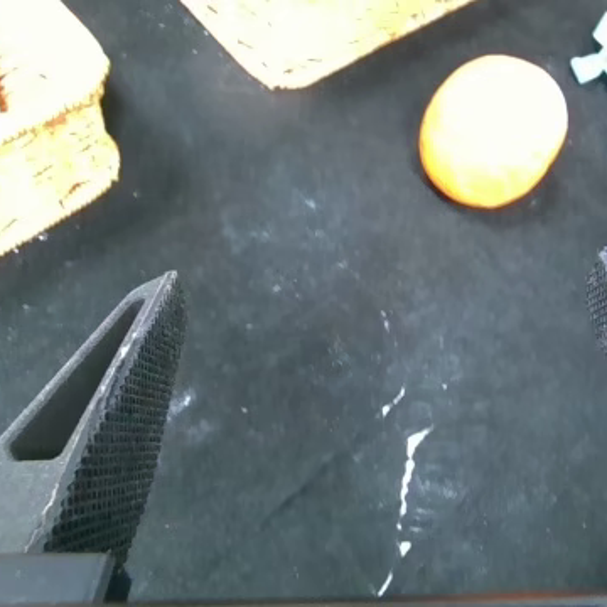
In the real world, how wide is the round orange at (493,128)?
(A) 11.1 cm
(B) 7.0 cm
B
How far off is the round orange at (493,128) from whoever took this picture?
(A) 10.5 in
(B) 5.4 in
A
